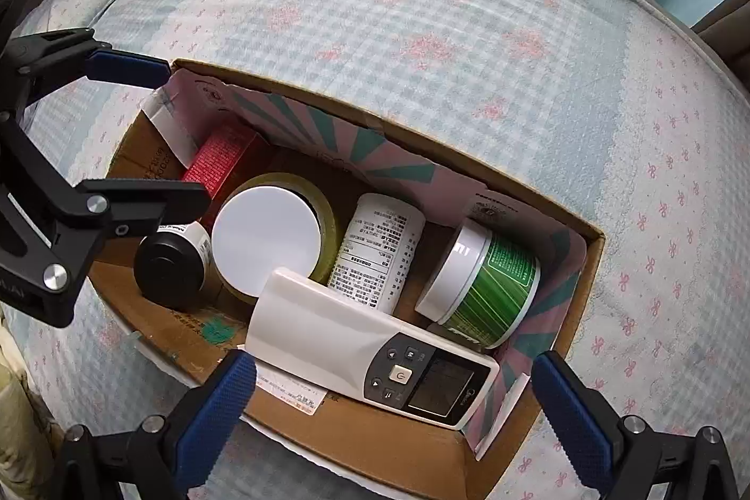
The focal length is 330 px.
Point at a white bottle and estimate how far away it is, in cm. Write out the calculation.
Location: (375, 253)
Edge pixels: (343, 239), (411, 263)
Size in the image = √((411 − 343)² + (263 − 239)²) = 72 px
Real size ≈ 4.7 cm
Distance from the camera = focal length × real size / size in the image = 330 × 4.7 / 72 = 21.5 cm
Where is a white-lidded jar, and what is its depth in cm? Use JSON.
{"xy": [266, 240], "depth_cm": 18.8}
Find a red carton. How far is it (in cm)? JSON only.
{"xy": [221, 158], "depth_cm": 21.9}
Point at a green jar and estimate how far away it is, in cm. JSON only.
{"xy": [487, 285], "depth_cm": 17.5}
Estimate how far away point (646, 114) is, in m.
0.249
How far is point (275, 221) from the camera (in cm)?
18.8
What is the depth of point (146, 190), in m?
0.084
